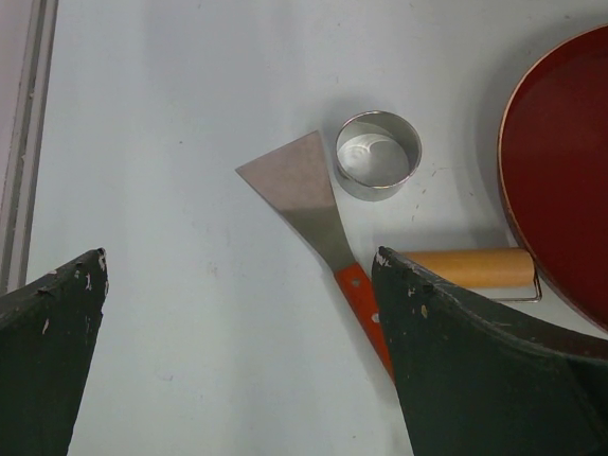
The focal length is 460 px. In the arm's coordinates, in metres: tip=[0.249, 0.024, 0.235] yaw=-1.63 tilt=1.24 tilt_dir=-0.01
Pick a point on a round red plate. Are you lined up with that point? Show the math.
Round red plate: pixel (593, 137)
Spot straight below the gripper: (281, 329)
Error right in the image: about 0.271 m
Error up in the image: about 0.151 m
Image right, in the arm's axes = (cos(yaw), sin(yaw)) = (cos(-1.63), sin(-1.63)) = (-0.059, -0.998)
Image up, in the arm's axes = (-sin(yaw), cos(yaw)) = (0.998, -0.059)
Move = error right * image right + error up * image up = 0.271 * (-0.059, -0.998) + 0.151 * (0.998, -0.059) = (0.135, -0.279) m
New position = tip + move = (0.249, 0.024) + (0.135, -0.279) = (0.384, -0.255) m
Length of the move = sqrt(0.135^2 + (-0.279)^2) = 0.310 m
Lined up (within 0.02 m)? 0.310 >= 0.02, so no
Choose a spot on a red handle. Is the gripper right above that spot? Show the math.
Red handle: pixel (356, 286)
Spot straight below the gripper: (281, 329)
Error right in the image: about 0.060 m
Error up in the image: about 0.031 m
Image right, in the arm's axes = (cos(yaw), sin(yaw)) = (cos(-1.63), sin(-1.63)) = (-0.059, -0.998)
Image up, in the arm's axes = (-sin(yaw), cos(yaw)) = (0.998, -0.059)
Move = error right * image right + error up * image up = 0.060 * (-0.059, -0.998) + 0.031 * (0.998, -0.059) = (0.027, -0.062) m
New position = tip + move = (0.249, 0.024) + (0.027, -0.062) = (0.276, -0.038) m
Length of the move = sqrt(0.027^2 + (-0.062)^2) = 0.068 m
Lined up (within 0.02 m)? 0.068 >= 0.02, so no
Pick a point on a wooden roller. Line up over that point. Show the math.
Wooden roller: pixel (475, 267)
Spot straight below the gripper: (281, 329)
Error right in the image: about 0.149 m
Error up in the image: about 0.040 m
Image right, in the arm's axes = (cos(yaw), sin(yaw)) = (cos(-1.63), sin(-1.63)) = (-0.059, -0.998)
Image up, in the arm's axes = (-sin(yaw), cos(yaw)) = (0.998, -0.059)
Move = error right * image right + error up * image up = 0.149 * (-0.059, -0.998) + 0.040 * (0.998, -0.059) = (0.031, -0.151) m
New position = tip + move = (0.249, 0.024) + (0.031, -0.151) = (0.280, -0.127) m
Length of the move = sqrt(0.031^2 + (-0.151)^2) = 0.154 m
Lined up already (within 0.02 m)? 0.154 >= 0.02, so no
